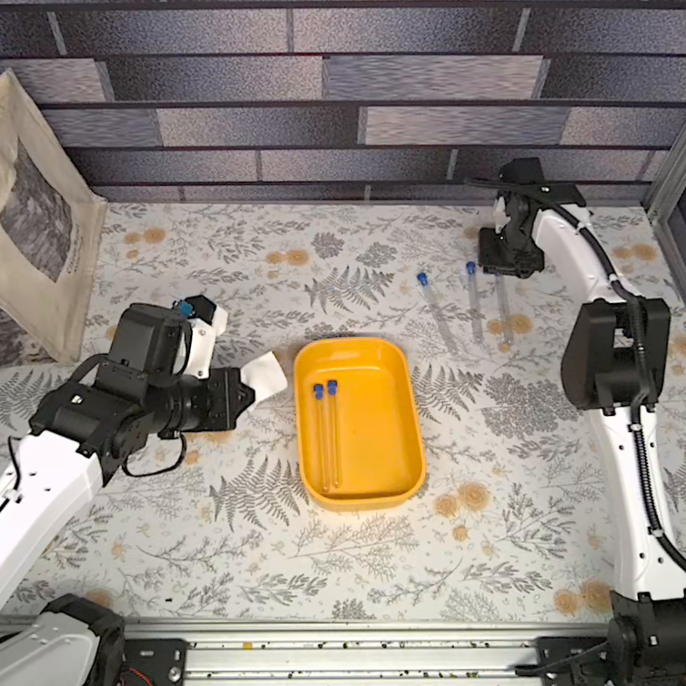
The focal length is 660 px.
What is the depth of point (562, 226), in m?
0.821
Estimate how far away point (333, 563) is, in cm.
83.5
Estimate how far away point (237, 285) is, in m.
1.123
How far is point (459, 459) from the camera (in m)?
0.924
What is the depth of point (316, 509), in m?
0.876
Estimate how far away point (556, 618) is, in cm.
79.8
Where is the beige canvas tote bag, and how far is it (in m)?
(5, 228), 0.919 m
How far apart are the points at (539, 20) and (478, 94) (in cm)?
15.0
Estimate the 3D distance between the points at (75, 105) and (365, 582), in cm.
85.6
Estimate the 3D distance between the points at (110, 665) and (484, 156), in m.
0.971
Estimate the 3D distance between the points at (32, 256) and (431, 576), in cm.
71.2
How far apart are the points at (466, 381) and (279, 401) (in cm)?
28.4
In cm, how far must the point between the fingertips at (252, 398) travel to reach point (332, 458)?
18.9
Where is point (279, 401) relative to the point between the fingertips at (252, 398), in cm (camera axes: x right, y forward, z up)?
2.5, 18.4, -4.1
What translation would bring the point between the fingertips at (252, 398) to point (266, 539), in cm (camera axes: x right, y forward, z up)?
1.2, 6.2, -19.4
